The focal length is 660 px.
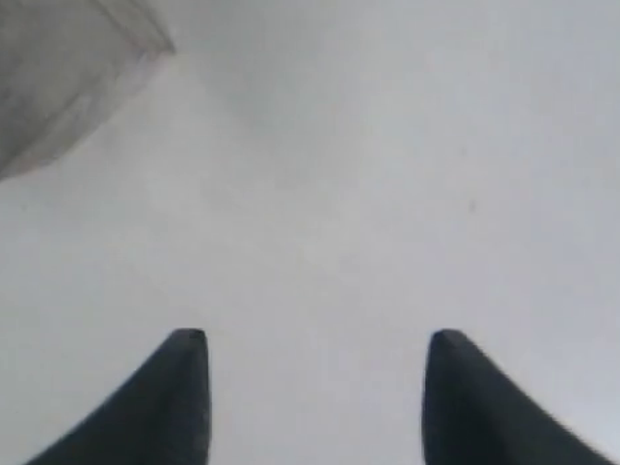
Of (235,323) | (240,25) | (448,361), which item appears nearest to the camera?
(448,361)

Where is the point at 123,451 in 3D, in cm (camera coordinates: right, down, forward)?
(-2.2, 2.6, 7.9)

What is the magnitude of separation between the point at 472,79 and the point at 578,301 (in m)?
0.064

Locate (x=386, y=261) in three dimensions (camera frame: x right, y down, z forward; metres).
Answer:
(0.019, 0.007, 0.167)

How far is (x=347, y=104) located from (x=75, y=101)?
0.220 ft

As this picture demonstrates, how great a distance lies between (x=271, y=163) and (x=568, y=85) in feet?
0.240

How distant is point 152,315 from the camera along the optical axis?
171 mm

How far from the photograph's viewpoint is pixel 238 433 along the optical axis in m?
0.181

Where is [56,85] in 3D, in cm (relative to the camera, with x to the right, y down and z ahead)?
(-4.2, -2.4, 10.8)

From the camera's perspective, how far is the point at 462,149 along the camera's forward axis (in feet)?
0.520

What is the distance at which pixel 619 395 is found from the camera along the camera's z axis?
0.177 metres

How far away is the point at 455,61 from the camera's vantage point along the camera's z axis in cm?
15.3

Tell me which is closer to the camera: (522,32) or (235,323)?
(522,32)

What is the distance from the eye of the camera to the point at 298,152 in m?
0.159

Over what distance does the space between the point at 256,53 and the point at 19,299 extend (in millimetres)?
87

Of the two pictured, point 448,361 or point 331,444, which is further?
point 331,444

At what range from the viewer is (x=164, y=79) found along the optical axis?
0.504 feet

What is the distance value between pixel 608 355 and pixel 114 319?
5.05 inches

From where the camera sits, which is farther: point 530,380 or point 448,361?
point 530,380

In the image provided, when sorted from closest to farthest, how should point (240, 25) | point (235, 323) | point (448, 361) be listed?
point (448, 361), point (240, 25), point (235, 323)

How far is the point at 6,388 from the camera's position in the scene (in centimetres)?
17.7

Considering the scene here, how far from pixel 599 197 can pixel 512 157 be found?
24 millimetres

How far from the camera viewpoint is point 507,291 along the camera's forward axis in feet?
0.554
